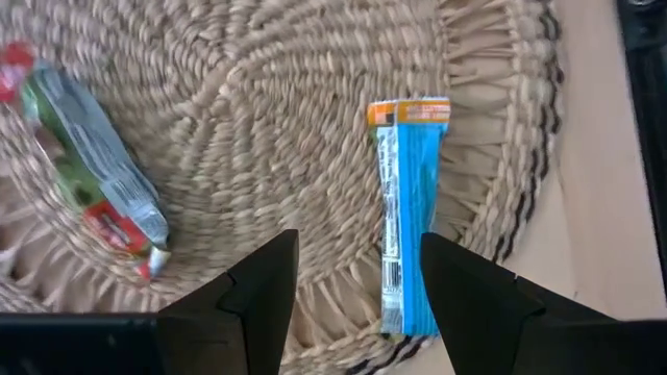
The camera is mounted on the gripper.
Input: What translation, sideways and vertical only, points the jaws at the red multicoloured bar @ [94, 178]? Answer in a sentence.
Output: That's 5.0 in left and 0.2 in up.
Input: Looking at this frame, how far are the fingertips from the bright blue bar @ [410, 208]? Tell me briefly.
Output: 2.6 in in a straight line.
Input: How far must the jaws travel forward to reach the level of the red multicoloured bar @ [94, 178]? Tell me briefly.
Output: 2.2 in in the pointing direction.
